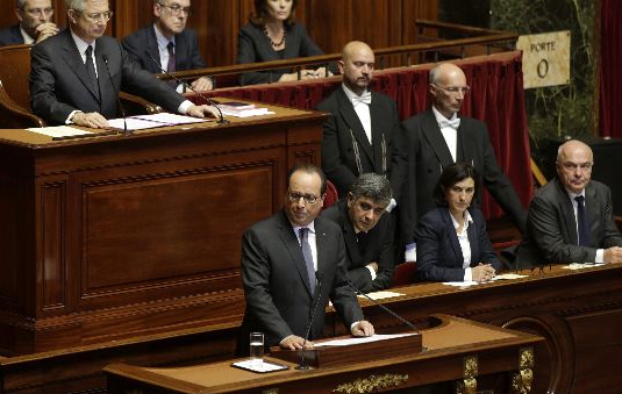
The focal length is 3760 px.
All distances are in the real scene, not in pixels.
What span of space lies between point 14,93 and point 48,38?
2.38ft

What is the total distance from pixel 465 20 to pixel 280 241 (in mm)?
9473

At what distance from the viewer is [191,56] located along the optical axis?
19.5 metres

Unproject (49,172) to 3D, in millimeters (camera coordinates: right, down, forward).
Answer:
(-981, -92, 14083)

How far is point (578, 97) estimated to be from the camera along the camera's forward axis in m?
23.8

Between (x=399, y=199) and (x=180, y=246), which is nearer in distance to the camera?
(x=180, y=246)

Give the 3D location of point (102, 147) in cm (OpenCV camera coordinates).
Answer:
(-79, -19, 1433)

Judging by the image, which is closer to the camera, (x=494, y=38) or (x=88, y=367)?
(x=88, y=367)

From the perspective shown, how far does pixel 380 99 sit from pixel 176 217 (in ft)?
12.0

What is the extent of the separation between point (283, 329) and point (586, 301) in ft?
11.6

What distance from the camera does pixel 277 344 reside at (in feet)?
44.3

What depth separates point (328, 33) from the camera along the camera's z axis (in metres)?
22.7

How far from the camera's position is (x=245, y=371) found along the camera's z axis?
12.9m

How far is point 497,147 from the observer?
68.3 ft

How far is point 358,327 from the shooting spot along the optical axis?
45.2 ft

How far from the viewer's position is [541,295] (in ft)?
54.0

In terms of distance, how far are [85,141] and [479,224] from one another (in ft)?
9.13

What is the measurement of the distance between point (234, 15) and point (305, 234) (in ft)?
25.9

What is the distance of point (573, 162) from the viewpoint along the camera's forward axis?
1694 centimetres

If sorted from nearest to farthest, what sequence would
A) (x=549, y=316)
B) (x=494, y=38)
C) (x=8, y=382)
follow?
1. (x=8, y=382)
2. (x=549, y=316)
3. (x=494, y=38)

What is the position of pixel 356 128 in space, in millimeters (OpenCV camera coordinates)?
(218, -330, 18063)

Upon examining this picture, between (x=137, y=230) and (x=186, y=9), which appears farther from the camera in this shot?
(x=186, y=9)

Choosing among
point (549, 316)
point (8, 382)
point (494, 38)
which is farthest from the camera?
point (494, 38)
